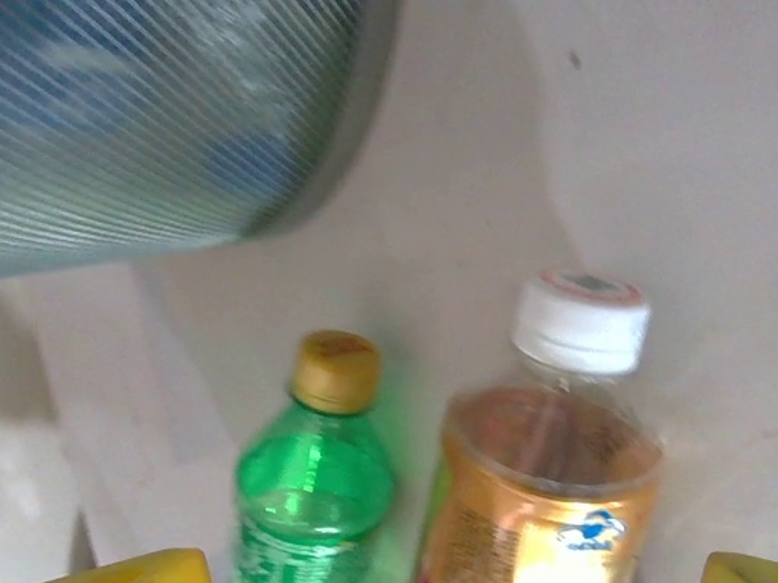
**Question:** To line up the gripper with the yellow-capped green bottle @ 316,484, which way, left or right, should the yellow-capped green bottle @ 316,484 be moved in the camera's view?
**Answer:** right

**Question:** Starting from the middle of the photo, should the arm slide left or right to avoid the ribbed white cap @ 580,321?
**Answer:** left

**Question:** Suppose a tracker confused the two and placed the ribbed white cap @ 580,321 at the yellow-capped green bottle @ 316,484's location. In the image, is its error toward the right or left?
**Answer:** left

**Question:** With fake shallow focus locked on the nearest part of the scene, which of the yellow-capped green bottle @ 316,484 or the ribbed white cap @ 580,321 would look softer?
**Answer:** the yellow-capped green bottle

